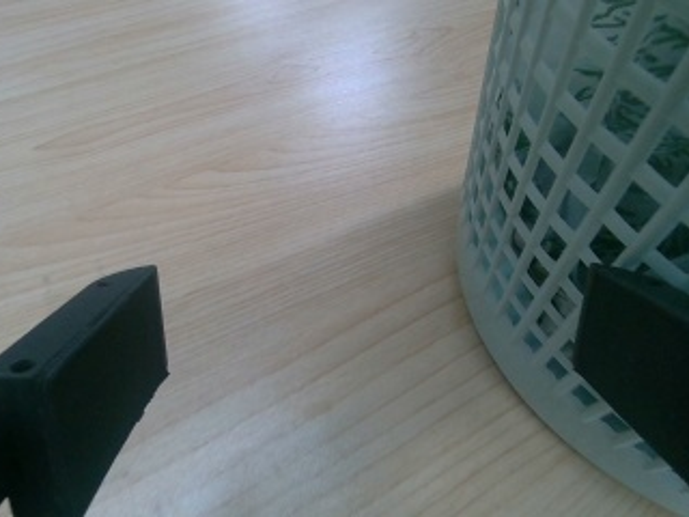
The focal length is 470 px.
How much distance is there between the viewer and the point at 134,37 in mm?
281

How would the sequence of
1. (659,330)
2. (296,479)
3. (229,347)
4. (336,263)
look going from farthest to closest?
(336,263)
(229,347)
(296,479)
(659,330)

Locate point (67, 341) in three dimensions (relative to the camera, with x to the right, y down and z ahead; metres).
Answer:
(-0.039, 0.012, 0.064)

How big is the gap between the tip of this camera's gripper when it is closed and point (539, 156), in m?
0.050

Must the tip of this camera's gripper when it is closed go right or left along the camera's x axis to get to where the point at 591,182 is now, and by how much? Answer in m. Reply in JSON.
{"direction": "right", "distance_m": 0.045}

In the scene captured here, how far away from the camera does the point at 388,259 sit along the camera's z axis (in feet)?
0.657

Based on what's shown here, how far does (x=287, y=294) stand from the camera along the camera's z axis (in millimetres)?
187

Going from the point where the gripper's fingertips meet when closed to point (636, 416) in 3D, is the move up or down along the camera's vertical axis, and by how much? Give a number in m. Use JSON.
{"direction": "down", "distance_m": 0.020}

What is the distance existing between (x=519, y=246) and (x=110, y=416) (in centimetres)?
10.8

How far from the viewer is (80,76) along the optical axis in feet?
0.839

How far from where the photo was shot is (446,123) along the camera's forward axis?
255 millimetres

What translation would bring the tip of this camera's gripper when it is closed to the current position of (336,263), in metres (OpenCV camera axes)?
(-0.007, -0.005, 0.083)

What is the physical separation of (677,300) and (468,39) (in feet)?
0.898

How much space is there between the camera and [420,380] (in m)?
0.171

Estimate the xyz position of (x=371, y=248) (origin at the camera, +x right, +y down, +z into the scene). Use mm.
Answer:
(11, -4, 203)

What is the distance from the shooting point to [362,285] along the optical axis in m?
0.192

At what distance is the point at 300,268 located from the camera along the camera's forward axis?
0.194 metres

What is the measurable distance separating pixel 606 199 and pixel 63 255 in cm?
19.4

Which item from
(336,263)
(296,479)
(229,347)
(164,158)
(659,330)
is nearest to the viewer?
(659,330)

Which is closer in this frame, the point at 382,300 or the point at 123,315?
the point at 123,315

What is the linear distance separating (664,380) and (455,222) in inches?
5.62

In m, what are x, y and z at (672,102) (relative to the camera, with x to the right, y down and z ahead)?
(0.050, -0.024, 0.074)

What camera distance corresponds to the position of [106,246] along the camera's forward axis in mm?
192

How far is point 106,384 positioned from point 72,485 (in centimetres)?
1.5

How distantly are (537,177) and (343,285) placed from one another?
3.81 inches

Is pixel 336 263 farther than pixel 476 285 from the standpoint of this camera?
Yes

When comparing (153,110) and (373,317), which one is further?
(153,110)
